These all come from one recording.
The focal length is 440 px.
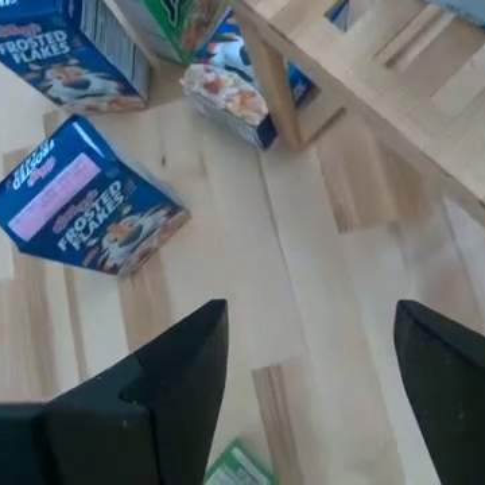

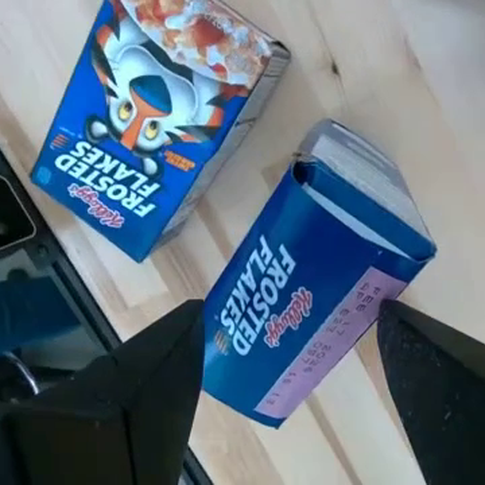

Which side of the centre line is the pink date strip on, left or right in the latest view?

Right.

